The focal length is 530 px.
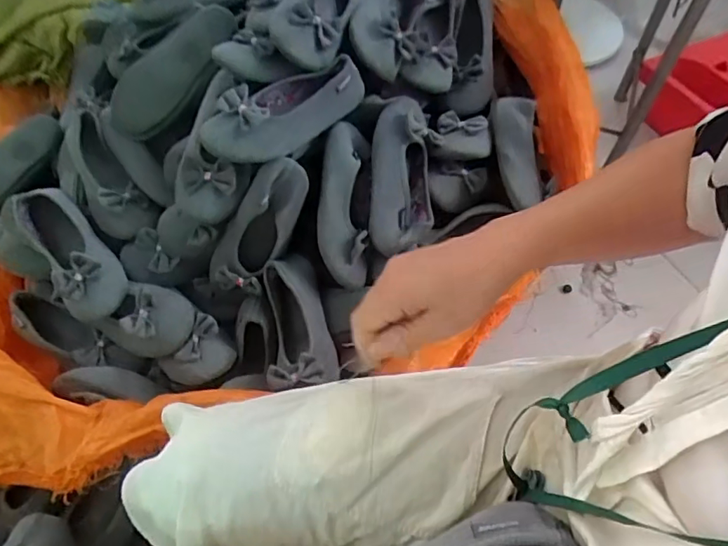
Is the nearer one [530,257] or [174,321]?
[530,257]

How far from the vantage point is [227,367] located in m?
0.755

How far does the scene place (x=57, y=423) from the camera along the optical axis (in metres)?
0.670

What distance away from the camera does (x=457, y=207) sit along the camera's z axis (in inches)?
31.92

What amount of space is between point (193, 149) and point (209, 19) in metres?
0.270

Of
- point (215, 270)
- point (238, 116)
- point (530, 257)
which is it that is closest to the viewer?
point (530, 257)

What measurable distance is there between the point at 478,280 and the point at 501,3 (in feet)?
2.543

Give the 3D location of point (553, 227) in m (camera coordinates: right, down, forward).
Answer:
(0.135, -0.032, 0.374)

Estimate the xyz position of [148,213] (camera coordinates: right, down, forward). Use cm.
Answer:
(-33.7, -9.3, 82.4)

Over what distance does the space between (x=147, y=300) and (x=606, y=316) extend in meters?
0.811

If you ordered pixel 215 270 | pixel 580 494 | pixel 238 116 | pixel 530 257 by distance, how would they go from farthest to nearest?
pixel 215 270 → pixel 238 116 → pixel 530 257 → pixel 580 494

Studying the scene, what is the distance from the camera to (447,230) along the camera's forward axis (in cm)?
77.0

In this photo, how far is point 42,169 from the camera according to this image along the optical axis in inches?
41.91

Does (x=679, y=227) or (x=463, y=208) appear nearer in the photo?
(x=679, y=227)

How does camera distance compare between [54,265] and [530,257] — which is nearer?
[530,257]

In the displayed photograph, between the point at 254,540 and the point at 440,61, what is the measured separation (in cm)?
74.9

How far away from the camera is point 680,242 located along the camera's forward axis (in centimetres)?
41.0

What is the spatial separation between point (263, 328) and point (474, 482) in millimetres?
415

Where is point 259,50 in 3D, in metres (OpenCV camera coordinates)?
(-0.151, -0.321, 0.759)

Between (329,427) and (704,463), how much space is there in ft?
0.850

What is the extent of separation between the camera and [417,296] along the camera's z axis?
0.364 metres

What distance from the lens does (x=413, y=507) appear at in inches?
15.65

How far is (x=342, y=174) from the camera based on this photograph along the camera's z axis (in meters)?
0.782
